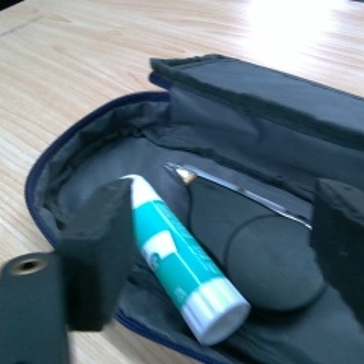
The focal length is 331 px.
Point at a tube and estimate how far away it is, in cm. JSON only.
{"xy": [179, 254], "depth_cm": 15.4}
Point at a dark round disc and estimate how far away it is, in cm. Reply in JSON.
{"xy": [273, 263], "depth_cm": 16.9}
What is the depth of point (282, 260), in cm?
16.6
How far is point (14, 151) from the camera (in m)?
0.258
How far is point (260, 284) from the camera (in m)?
0.158
